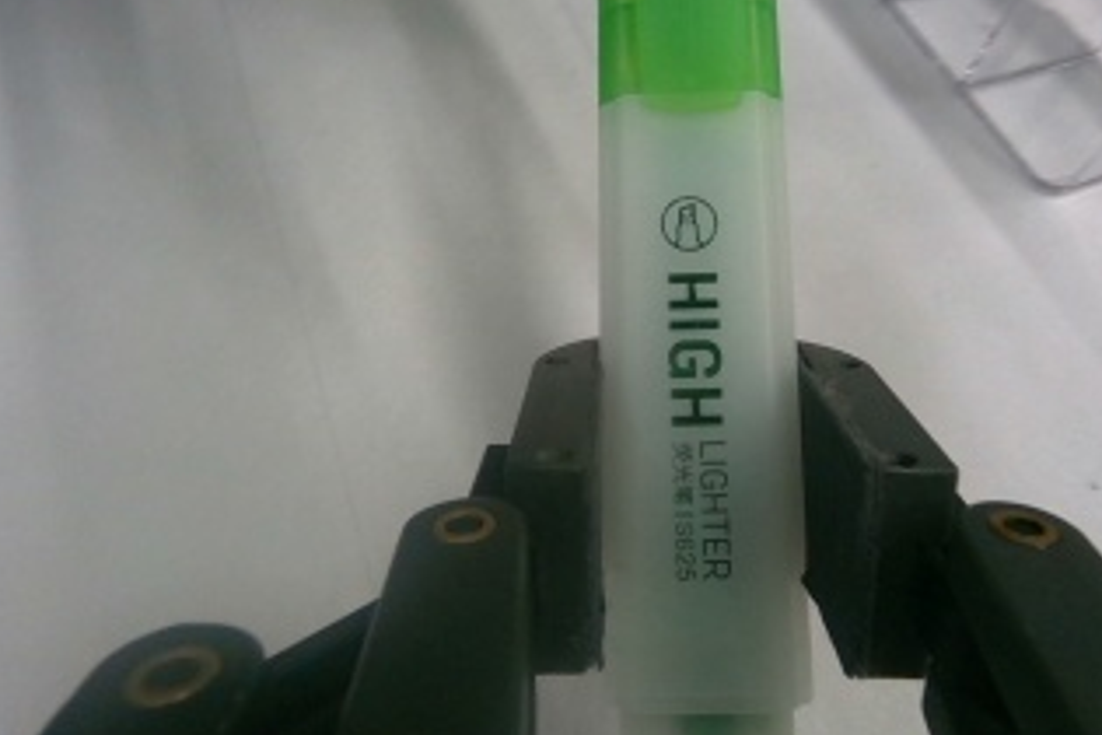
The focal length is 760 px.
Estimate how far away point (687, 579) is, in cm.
7.9
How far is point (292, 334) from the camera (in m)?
0.163
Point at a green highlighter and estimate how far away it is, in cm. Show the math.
Position in the image: (697, 439)
Opposite edges: (604, 358), (797, 349)
Apparent span = √((797 - 604)² + (358 - 349)²) = 193 px
Actual span ≈ 2.1 cm
Distance = focal length · actual span / apparent span = 760 · 2.1 / 193 = 8.3 cm
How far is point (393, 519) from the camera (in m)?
0.148
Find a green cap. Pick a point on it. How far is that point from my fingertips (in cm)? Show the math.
Where the fingertips would meet: pixel (688, 407), depth ≈ 11.2 cm
Green cap: pixel (687, 22), depth ≈ 8.1 cm
Forward = object depth - fingertip depth = 8.1 - 11.2 = -3.1 cm
Right of the fingertips ≈ -0.3 cm
Down from the fingertips ≈ -4.3 cm
Total distance = √(forward² + right² + down²) = √((-3.1)² + (-0.3)² + (-4.3)²) = 5.3 cm
